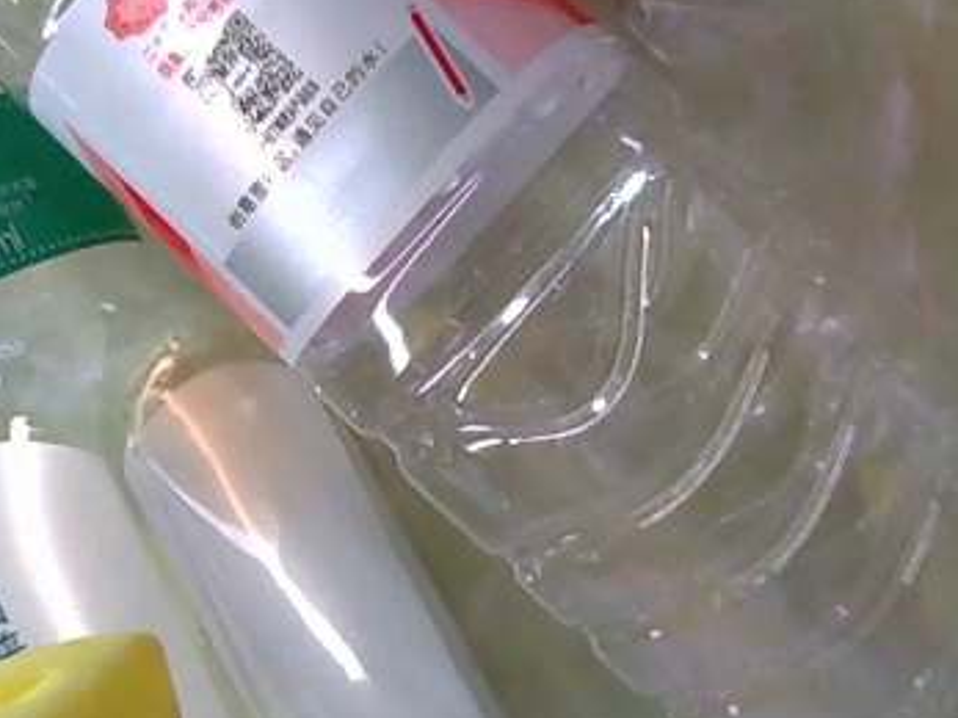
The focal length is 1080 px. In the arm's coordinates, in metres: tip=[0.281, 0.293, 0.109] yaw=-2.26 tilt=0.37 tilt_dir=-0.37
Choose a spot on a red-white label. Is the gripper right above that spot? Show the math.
Red-white label: at (307, 40)
Going straight down, the gripper lands at: (701, 415)
Offset right in the picture ~ -0.040 m
Offset up in the picture ~ 0.059 m
Picture right, in the arm's axes = (cos(yaw), sin(yaw)) = (cos(-2.26), sin(-2.26)) = (-0.636, -0.772)
Picture up, in the arm's axes = (-sin(yaw), cos(yaw)) = (0.772, -0.636)
Move = offset right * picture right + offset up * picture up = -0.040 * (-0.636, -0.772) + 0.059 * (0.772, -0.636) = (0.071, -0.007) m
Goal = tip + move = (0.281, 0.293) + (0.071, -0.007) = (0.352, 0.286) m
Distance to move = sqrt(0.071**2 + (-0.007)**2) = 0.071 m
Lined up (within 0.02 m)? 0.071 >= 0.02, so no
